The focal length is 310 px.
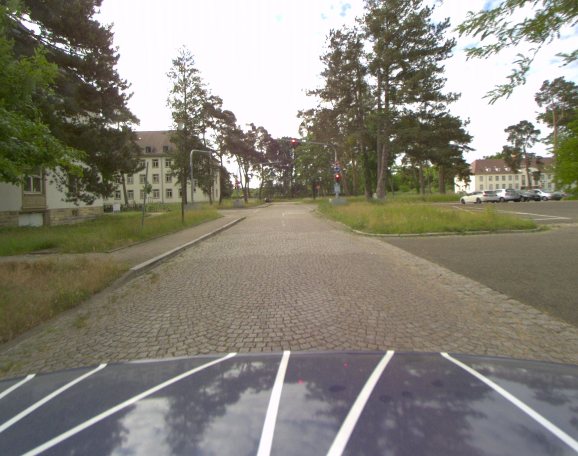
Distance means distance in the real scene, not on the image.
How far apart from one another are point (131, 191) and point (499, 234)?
73728 millimetres

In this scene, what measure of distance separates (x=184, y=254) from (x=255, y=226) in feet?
25.5

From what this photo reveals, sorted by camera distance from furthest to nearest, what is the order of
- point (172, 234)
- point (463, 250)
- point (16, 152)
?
point (172, 234) > point (463, 250) > point (16, 152)

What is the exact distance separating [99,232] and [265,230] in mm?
6907

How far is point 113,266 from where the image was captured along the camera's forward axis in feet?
21.7

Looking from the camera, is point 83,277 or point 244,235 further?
point 244,235

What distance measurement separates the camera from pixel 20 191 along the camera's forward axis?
5475mm

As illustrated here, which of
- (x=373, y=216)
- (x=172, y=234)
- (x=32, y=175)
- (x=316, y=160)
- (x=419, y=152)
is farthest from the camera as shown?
(x=316, y=160)

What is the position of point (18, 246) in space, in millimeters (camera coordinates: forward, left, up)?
(8896, 7824, -516)

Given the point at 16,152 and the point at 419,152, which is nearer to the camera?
the point at 16,152

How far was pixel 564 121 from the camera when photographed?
57759 millimetres

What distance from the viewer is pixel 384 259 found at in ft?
25.9

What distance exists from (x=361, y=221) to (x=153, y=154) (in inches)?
2596

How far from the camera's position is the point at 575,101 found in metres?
55.2

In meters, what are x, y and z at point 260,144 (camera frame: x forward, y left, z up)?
(69.83, 6.77, 19.46)

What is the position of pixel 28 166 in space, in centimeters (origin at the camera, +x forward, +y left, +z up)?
(608, 528, 125)

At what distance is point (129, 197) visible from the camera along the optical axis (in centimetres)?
6971

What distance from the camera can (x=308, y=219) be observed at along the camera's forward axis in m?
21.0

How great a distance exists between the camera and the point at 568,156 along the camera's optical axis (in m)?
31.9

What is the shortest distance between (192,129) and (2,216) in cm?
2952

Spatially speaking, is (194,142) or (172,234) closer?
(172,234)

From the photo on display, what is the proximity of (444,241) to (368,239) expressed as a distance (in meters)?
2.62

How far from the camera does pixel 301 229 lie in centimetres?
1528
